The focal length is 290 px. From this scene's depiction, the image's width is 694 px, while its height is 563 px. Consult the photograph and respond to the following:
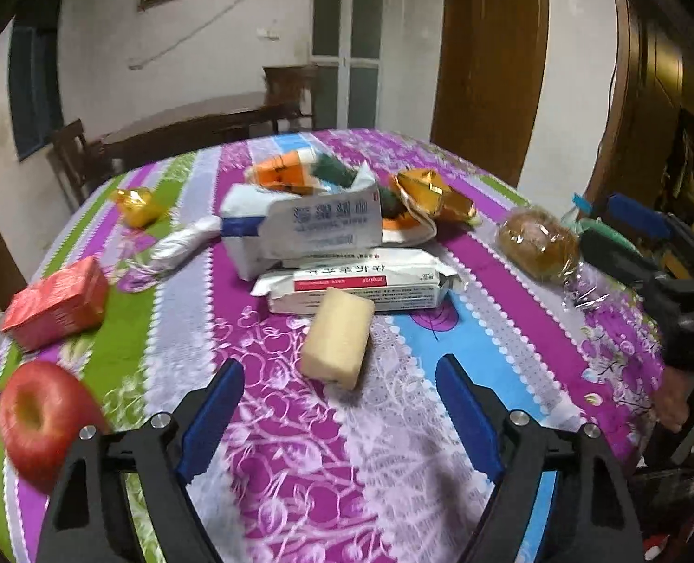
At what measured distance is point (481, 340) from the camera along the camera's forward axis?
0.571ft

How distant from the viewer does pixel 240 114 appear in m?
0.93

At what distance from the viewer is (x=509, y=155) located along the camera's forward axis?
5.291 feet

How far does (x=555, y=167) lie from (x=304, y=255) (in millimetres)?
1615

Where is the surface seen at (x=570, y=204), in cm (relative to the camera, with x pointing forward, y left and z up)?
(113.1, -119.0, 41.8)

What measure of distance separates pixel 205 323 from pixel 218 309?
1.5 centimetres

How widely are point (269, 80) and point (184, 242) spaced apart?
7.067 feet

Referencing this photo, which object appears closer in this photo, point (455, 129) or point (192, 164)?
point (192, 164)

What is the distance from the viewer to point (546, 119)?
3.530 ft

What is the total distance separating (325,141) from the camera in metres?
0.53

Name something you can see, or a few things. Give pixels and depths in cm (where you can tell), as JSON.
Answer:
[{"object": "long white packet", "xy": [352, 286], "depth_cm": 18.0}, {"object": "apple", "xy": [43, 420]}, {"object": "pale block", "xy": [336, 337], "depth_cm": 14.1}]

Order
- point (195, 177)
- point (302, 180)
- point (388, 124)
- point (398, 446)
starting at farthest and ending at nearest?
1. point (388, 124)
2. point (195, 177)
3. point (302, 180)
4. point (398, 446)

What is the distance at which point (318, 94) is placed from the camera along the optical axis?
206.1cm

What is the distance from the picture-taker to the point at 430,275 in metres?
0.18

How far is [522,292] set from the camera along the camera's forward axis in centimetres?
21.1

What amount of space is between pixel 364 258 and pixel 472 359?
101 mm

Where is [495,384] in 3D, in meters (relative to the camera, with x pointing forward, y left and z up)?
(0.148, -0.091, -0.062)

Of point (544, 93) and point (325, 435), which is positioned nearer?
point (325, 435)
